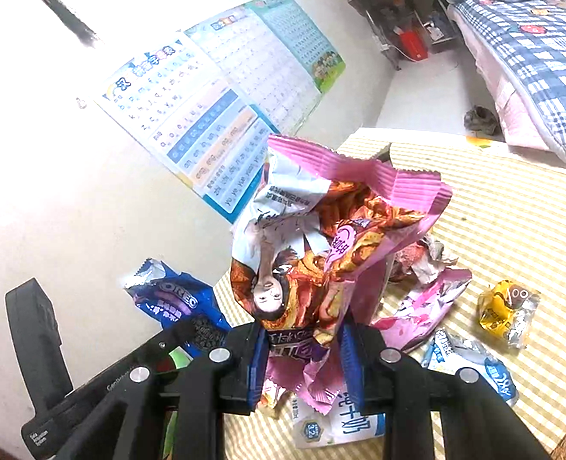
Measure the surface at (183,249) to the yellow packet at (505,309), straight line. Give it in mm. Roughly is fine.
around 705 mm

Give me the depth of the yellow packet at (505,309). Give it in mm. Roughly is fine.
around 141 mm

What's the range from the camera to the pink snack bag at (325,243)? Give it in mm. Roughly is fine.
around 98 mm

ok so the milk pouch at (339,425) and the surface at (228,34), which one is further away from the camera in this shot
the surface at (228,34)

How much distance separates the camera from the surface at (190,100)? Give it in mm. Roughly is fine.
around 712 mm

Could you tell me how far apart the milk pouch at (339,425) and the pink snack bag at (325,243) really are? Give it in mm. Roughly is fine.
around 165 mm

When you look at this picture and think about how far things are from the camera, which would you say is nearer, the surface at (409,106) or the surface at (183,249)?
the surface at (183,249)

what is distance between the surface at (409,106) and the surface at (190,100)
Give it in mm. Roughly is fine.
around 1254 mm

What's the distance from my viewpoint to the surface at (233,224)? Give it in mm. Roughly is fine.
around 802 mm

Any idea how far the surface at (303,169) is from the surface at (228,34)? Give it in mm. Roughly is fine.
around 1035 mm

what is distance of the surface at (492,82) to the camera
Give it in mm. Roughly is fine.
around 374 mm

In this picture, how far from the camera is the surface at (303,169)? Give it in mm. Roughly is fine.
around 96 mm

